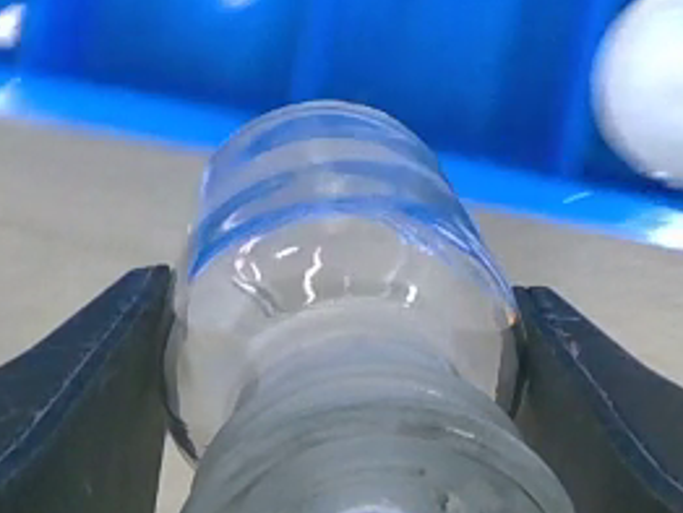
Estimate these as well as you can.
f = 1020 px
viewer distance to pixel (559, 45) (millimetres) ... 348
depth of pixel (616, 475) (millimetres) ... 89
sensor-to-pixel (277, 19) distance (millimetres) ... 352
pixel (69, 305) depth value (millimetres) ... 377
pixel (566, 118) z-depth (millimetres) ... 319
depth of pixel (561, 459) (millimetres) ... 112
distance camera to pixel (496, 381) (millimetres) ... 124
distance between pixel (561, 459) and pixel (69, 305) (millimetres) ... 292
